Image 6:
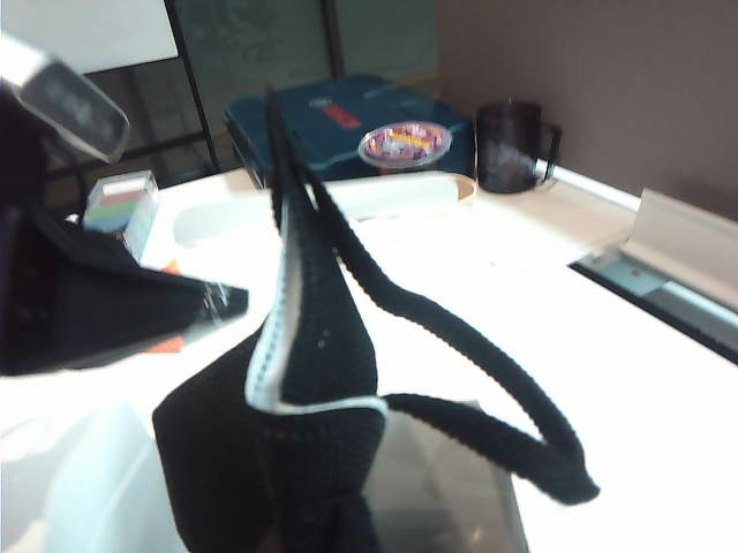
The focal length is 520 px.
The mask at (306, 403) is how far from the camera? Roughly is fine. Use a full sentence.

The estimated depth of the mask at (306, 403) from the camera is 3 inches.

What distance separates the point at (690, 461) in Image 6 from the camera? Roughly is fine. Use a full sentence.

The z-distance from the camera to the point at (690, 461) in Image 6 is 13 inches.

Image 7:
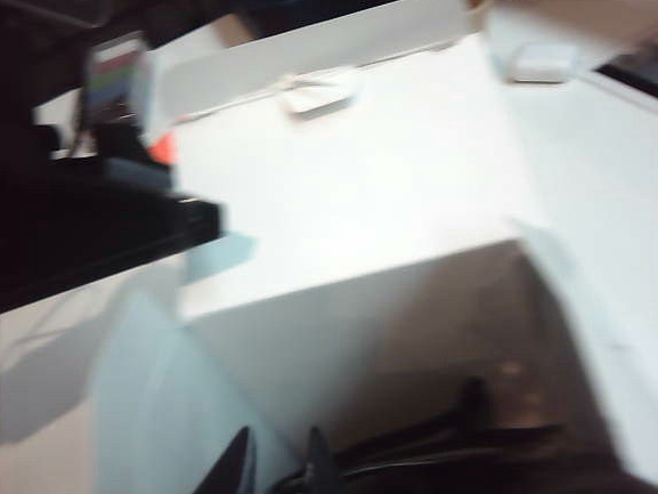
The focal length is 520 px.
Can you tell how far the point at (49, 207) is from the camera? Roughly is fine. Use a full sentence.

The estimated depth of the point at (49, 207) from the camera is 6 inches.

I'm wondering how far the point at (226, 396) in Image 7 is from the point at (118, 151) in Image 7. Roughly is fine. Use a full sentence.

The actual distance between the point at (118, 151) in Image 7 and the point at (226, 396) in Image 7 is close to 4 inches.

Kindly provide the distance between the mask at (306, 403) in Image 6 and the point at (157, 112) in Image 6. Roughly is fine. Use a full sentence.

The distance of the mask at (306, 403) in Image 6 from the point at (157, 112) in Image 6 is about 100 inches.

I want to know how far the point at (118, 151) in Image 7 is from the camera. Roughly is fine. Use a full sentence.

The depth of the point at (118, 151) in Image 7 is 8 inches.

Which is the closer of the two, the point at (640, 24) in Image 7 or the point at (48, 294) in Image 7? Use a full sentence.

Comparing how far the point at (640, 24) in Image 7 and the point at (48, 294) in Image 7 are from the camera, the nearer is the point at (48, 294) in Image 7.

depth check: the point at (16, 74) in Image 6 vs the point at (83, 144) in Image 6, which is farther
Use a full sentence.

Checking the point at (16, 74) in Image 6 against the point at (83, 144) in Image 6, the farther from the camera turns out to be the point at (83, 144) in Image 6.

